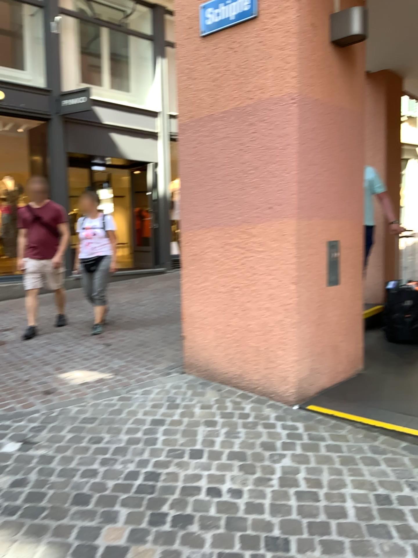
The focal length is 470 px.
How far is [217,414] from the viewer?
2.82 metres

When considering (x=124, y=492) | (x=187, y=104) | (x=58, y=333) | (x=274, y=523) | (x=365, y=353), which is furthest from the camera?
(x=58, y=333)

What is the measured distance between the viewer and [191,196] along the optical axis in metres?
3.29

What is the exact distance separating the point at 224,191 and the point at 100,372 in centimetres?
170

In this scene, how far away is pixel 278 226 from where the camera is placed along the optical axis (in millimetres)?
2887

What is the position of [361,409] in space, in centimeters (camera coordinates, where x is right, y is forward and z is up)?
(91, 281, -80)

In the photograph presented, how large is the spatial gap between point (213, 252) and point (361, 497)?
1.76m

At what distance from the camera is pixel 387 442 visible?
247 cm

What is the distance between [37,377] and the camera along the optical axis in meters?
3.61

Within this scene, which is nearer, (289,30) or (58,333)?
(289,30)

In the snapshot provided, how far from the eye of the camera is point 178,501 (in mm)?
2033

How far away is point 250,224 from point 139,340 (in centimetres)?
200

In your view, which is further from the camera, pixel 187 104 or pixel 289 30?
pixel 187 104

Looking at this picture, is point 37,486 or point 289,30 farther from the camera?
point 289,30

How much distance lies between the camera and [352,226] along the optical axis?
3.34 metres

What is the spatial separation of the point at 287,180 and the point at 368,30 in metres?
1.56

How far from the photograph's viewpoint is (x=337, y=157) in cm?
319

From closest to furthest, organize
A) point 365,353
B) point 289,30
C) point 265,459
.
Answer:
point 265,459, point 289,30, point 365,353

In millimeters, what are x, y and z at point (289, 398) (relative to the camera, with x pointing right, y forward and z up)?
(510, 2994, -777)

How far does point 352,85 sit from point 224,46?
0.96 meters

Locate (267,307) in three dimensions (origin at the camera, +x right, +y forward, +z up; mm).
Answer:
(369, 2982, -191)

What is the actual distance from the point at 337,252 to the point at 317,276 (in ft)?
0.96

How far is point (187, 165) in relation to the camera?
3.28 m
